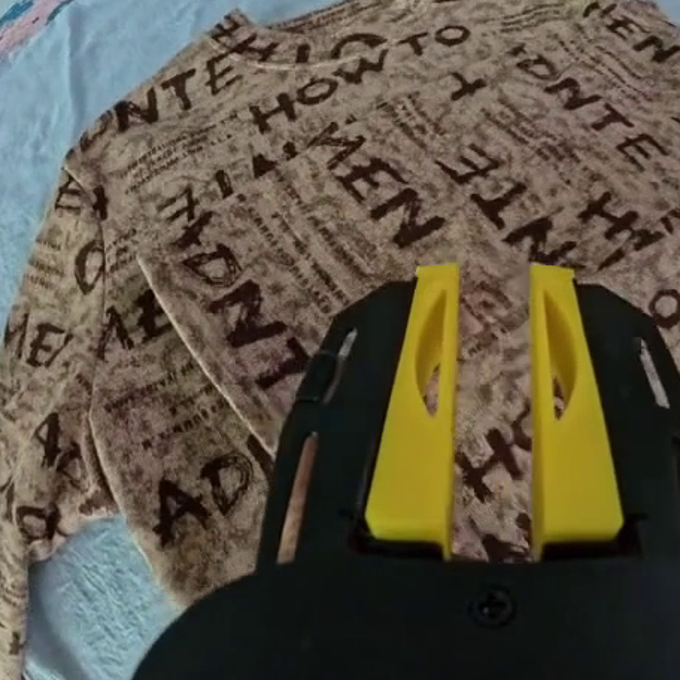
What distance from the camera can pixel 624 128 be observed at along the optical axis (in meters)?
0.32

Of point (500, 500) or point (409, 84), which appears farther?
point (409, 84)

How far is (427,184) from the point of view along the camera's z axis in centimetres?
34.4

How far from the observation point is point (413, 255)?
33.0cm

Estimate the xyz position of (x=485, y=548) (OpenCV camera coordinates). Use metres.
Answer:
(0.096, 0.157, 0.282)

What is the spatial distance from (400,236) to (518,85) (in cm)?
21.5

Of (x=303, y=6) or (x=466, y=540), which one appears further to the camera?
(x=303, y=6)

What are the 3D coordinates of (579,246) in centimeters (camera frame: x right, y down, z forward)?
(20.0, -7.8, 31.1)

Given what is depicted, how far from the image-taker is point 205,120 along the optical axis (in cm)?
40.3

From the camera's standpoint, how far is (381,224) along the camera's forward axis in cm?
34.3

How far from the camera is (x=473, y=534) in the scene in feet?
0.94

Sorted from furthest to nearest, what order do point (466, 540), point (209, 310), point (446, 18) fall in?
point (446, 18), point (209, 310), point (466, 540)

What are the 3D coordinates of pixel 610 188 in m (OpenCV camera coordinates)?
(0.242, -0.138, 0.312)

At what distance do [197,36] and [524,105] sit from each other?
41.8cm

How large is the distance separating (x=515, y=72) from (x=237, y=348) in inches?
14.95

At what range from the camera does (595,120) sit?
32.6 cm

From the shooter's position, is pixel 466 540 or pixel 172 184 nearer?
pixel 466 540

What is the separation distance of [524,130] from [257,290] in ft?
0.93

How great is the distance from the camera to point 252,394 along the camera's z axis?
12.30 inches

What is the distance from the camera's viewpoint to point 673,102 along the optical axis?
0.997 ft

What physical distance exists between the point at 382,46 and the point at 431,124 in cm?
12.5

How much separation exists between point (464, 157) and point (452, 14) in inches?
8.66

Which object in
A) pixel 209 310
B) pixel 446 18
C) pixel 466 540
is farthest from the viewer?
pixel 446 18
